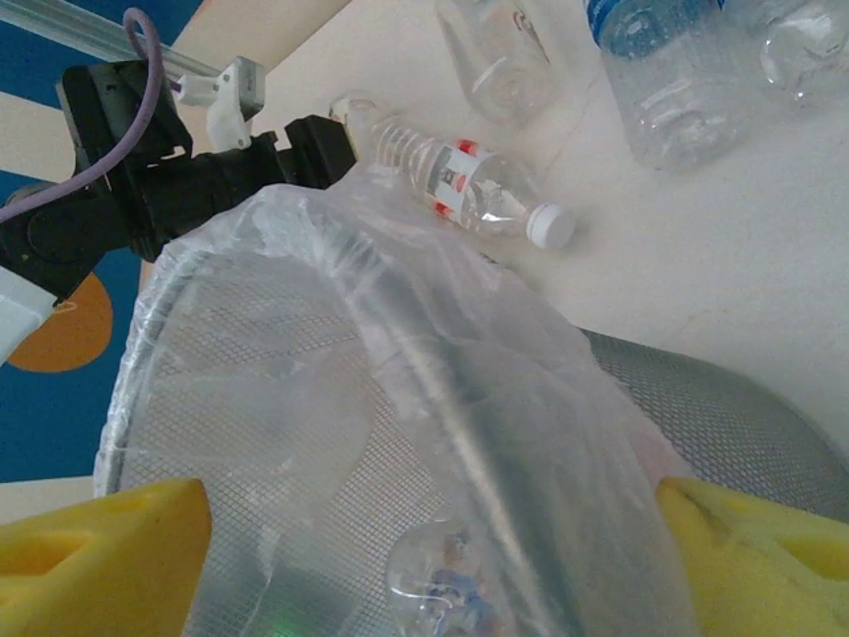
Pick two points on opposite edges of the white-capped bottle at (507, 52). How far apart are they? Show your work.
Real size ≈ 6.7 cm
Edges: (457, 70), (540, 42)
Size in the image = √((540 - 457)² + (70 - 42)²) = 88 px
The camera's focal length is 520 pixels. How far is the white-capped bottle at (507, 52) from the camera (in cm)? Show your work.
Depth = focal length × real size / size in the image = 520 × 6.7 / 88 = 39.6 cm
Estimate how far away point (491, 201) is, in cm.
38.0
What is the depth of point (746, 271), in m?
0.30
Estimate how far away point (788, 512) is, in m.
0.08
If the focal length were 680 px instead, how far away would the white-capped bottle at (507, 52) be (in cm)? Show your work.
Depth = focal length × real size / size in the image = 680 × 6.7 / 88 = 51.8 cm
